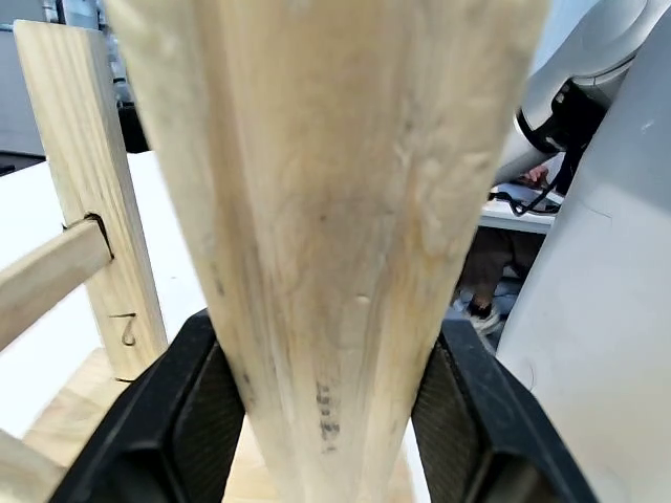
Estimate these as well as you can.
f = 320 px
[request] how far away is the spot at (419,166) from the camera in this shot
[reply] The spot at (419,166) sits about 0.049 m away.
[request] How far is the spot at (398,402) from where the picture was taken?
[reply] It's 0.075 m away.
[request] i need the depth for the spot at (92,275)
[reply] Its depth is about 0.186 m.
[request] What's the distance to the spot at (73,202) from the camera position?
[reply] The spot at (73,202) sits about 0.182 m away.
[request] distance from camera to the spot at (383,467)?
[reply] It's roughly 0.096 m from the lens.
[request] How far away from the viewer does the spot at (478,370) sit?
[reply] It's about 0.061 m away.
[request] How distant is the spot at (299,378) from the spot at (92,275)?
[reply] Close to 0.179 m.
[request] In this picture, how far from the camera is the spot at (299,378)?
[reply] The spot at (299,378) sits about 0.069 m away.
